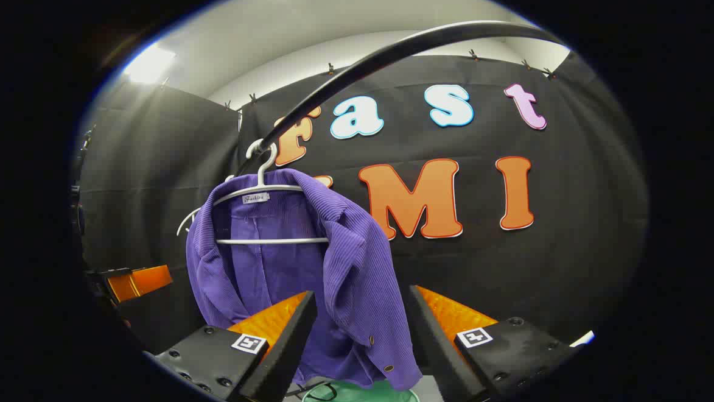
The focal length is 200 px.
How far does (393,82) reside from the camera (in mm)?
641

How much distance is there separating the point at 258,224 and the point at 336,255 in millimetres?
173

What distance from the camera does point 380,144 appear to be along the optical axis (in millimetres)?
635

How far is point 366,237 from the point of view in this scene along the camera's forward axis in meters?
0.247

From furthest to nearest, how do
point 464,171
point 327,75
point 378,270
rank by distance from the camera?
point 327,75 > point 464,171 > point 378,270

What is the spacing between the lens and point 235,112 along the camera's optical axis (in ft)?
2.990

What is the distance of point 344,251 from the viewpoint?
0.715 feet

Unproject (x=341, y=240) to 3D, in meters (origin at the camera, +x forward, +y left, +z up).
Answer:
(0.224, 0.018, -0.051)

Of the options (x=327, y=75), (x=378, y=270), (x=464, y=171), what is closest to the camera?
(x=378, y=270)

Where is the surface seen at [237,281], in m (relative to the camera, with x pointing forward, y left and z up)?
(0.292, 0.220, -0.160)

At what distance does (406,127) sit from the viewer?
1.988 ft

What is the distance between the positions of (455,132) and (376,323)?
0.603 meters

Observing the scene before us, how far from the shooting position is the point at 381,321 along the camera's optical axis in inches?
9.02

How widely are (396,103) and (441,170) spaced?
12.59 inches

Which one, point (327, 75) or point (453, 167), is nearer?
point (453, 167)

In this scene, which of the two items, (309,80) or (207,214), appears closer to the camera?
(207,214)

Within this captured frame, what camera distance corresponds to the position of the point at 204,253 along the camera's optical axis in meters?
0.258

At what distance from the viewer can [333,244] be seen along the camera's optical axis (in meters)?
0.226

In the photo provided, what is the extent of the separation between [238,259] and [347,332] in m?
0.235

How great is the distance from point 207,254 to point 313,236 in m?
0.192

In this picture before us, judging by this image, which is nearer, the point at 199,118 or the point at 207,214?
the point at 207,214

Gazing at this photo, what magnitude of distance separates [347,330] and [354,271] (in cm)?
9.0

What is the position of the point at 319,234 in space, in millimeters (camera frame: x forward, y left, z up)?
(284, 54, -54)
